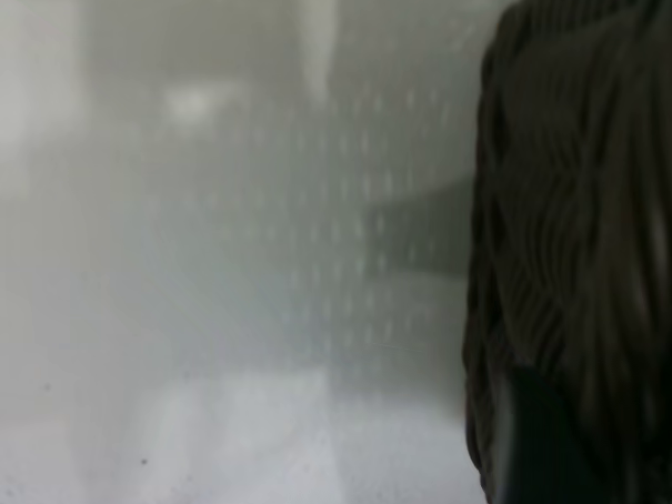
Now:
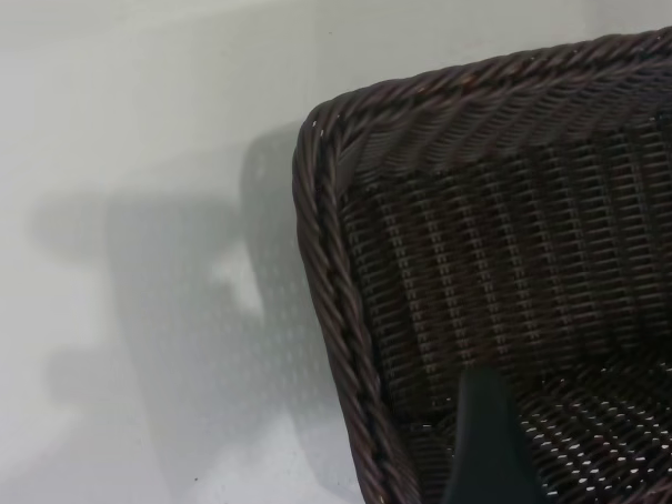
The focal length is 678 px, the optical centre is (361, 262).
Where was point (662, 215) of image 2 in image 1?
out of view
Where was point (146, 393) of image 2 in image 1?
[89, 288]
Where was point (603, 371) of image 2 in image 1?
out of view
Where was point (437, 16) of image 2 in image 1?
out of view
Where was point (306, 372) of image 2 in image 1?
[381, 306]
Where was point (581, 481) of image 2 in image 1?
out of view
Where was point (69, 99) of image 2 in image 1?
out of view
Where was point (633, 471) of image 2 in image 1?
out of view
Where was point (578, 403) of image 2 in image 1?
out of view
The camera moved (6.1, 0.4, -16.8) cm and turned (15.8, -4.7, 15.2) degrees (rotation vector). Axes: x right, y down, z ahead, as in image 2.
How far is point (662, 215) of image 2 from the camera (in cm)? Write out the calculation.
In image 1: out of view, so can't triangulate
Estimated depth ≈ 38.7 cm
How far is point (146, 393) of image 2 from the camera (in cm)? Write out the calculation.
In image 1: (89, 288)
Lens distortion: small
With the camera's turn undone = (89, 288) rotated by (-15.8, 4.7, -15.2) degrees = (178, 544)
Disparity in y = 544 - 393 = 151 px
Pixels from centre = 544 - 262 = 282 px
Depth = (focal length · move down - pixels from centre · move ahead) / disparity = (678 · 0.4 - 282 · (-16.8)) / 151 = (271.2 - (-4737.6)) / 151 = 5008.8 / 151 = 33.2 cm
